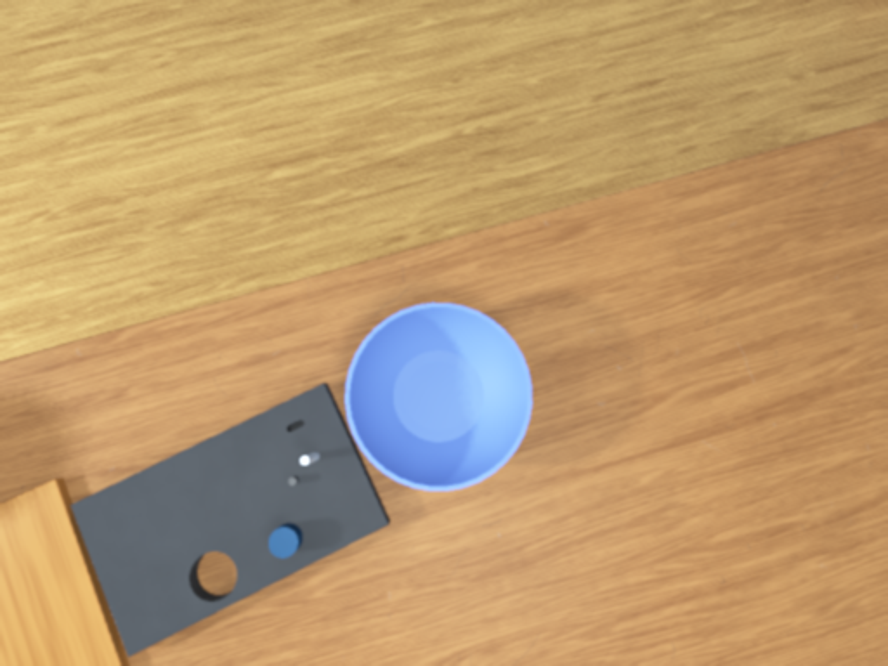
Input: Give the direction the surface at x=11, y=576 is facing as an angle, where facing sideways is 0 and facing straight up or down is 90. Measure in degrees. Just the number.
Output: 90
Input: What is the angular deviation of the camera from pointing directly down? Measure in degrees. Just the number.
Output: 8
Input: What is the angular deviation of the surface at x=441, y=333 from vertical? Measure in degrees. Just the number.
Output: 44
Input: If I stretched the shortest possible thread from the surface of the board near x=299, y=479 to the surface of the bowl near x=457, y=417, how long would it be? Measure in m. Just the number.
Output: 0.019
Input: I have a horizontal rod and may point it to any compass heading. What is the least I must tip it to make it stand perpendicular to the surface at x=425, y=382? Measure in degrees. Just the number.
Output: 90
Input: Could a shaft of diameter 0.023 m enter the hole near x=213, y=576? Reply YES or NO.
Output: YES
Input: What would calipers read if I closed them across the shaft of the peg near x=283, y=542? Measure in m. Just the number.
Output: 0.021
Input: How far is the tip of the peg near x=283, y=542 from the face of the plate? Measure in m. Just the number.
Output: 0.014
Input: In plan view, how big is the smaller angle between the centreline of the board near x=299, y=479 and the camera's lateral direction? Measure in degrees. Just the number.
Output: 26
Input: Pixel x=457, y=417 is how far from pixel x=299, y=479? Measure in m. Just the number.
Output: 0.127
